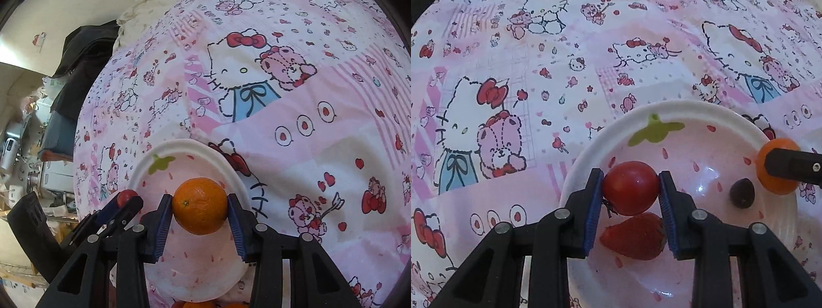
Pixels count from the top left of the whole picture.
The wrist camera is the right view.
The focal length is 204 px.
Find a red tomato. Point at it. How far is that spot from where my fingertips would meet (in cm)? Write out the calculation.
Where the fingertips would meet: pixel (629, 177), depth: about 13.1 cm
Red tomato: pixel (630, 188), depth: about 10.4 cm
Forward = object depth - fingertip depth = 10.4 - 13.1 = -2.7 cm
Right of the fingertips: about 0.1 cm
Down from the fingertips: about -0.1 cm
Straight-line distance = sqrt(forward^2 + right^2 + down^2) = sqrt((-2.7)^2 + 0.1^2 + (-0.1)^2) = 2.7 cm
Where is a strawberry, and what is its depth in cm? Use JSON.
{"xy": [633, 237], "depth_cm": 11.8}
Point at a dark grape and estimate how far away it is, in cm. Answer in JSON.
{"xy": [742, 192], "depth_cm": 14.5}
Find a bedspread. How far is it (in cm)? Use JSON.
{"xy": [529, 45], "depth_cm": 20.8}
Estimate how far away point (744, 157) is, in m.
0.167
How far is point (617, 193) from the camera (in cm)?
10.4
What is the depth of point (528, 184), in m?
0.131
